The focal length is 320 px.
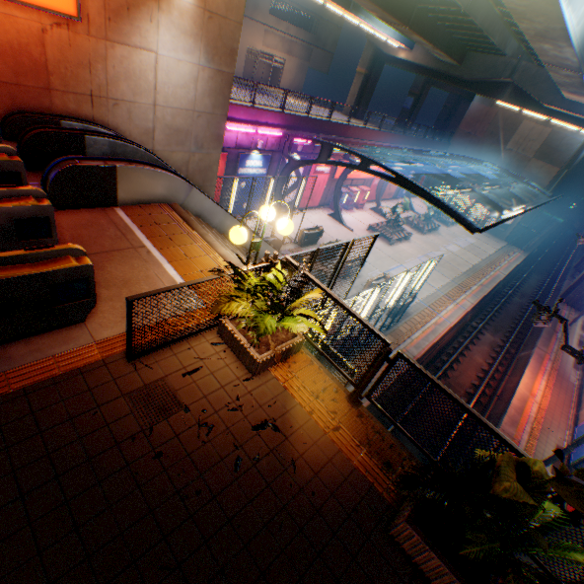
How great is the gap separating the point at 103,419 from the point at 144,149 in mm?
8003

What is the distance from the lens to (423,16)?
2208 cm

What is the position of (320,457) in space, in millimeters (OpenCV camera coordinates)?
(382, 2247, 4307)

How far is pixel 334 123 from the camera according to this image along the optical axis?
77.9 ft

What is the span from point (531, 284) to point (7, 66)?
4212 cm

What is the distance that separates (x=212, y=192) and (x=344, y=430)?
1286 centimetres

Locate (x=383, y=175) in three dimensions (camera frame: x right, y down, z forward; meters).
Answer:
(4.81, -6.16, 16.59)

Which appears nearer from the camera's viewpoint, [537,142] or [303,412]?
[303,412]

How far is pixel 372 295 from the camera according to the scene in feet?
37.6

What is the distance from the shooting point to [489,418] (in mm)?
15985

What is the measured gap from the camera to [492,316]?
25.5m

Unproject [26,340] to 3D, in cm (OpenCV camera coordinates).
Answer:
(-366, 67, 435)

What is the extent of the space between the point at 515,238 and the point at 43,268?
168 feet

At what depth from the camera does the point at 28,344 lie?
4.31 m

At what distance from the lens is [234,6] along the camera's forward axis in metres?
10.6

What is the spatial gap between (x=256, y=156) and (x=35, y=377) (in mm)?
19212

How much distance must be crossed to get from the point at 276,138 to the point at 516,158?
31391 millimetres

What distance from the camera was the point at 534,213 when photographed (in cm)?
4590

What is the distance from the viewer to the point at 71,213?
690 centimetres

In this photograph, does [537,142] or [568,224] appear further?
[568,224]

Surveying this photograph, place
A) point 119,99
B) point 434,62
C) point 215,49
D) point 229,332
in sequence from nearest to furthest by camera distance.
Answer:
point 229,332 < point 119,99 < point 215,49 < point 434,62

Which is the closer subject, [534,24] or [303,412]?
[303,412]

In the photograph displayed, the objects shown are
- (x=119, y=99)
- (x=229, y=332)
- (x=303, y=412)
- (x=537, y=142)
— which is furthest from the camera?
(x=537, y=142)
